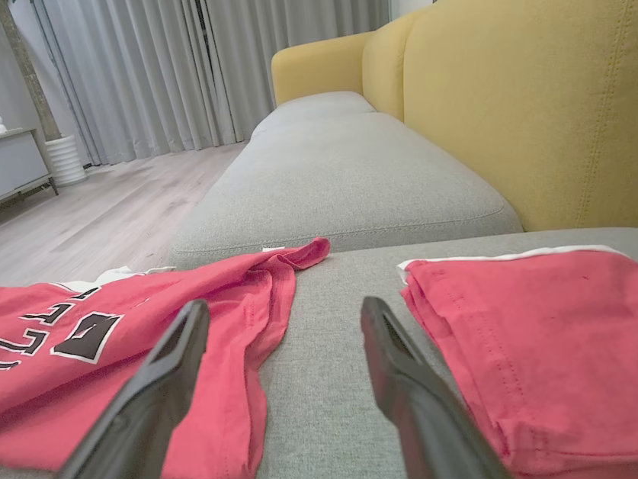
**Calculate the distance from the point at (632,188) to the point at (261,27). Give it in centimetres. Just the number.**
331.9

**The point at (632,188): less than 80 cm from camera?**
yes

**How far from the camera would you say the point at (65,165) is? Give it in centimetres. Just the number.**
283.9

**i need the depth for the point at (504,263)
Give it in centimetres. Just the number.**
25.9

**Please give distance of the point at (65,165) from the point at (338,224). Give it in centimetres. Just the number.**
309.5

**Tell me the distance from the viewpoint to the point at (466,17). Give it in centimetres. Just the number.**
84.5

